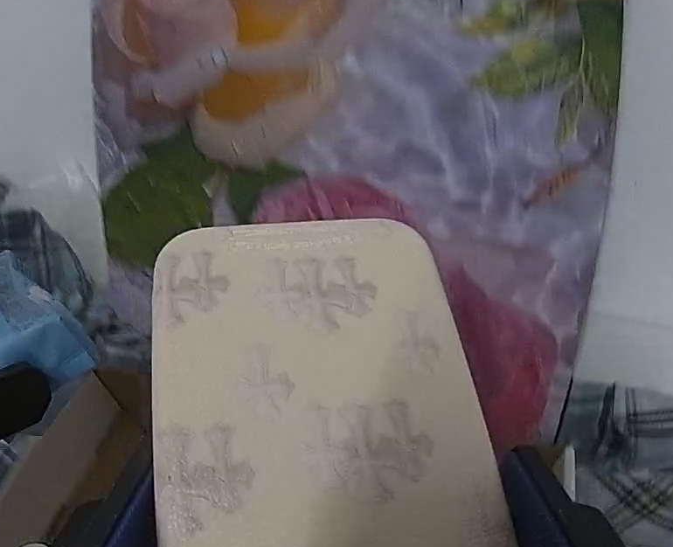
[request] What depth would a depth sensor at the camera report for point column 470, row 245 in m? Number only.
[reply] 0.219
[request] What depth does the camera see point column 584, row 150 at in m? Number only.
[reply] 0.184
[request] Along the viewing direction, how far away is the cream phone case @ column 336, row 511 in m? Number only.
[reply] 0.093
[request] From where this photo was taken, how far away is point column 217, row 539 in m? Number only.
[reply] 0.087
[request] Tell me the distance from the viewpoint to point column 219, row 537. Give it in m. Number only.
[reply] 0.088
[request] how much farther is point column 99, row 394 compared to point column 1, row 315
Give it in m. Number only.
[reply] 0.123
